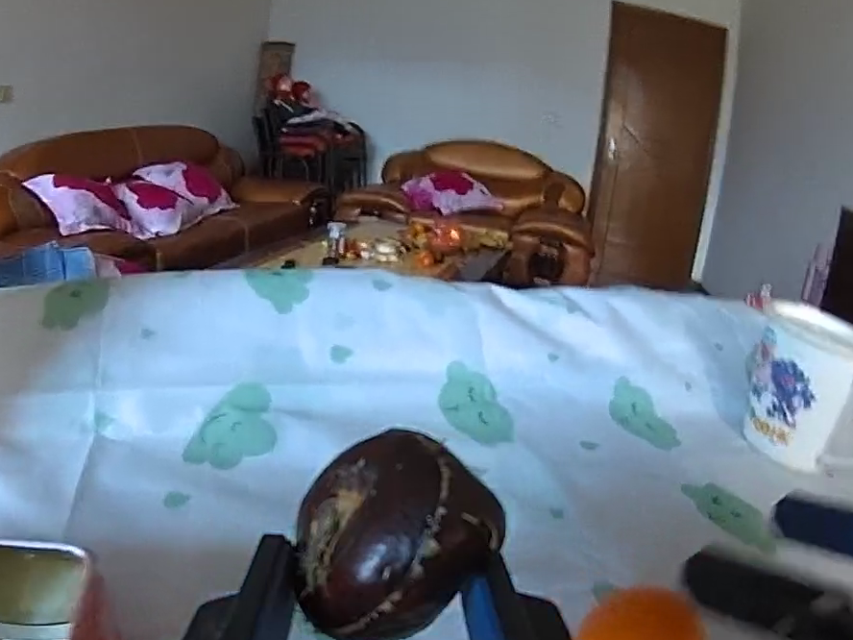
If the dark purple-brown fruit at x=399, y=534 and the white mug were towed in a line straight toward the camera, would the dark purple-brown fruit at x=399, y=534 be in front?
Yes.

Horizontally in the camera view, the space between the dark purple-brown fruit at x=399, y=534 and the white mug lies on which side of the white mug, left or right?
Left.

If someone blew on the white mug from the side facing away from the middle of the photo, which way would it drift in the image, left or right?
Left.

Sorting by position in the frame with the highest in the image listed first, which of the white mug or the dark purple-brown fruit at x=399, y=534 comes first?
The white mug.

If a function returns true when its first argument is farther from the camera, does `check(the white mug, the dark purple-brown fruit at x=399, y=534)` return true?
Yes.

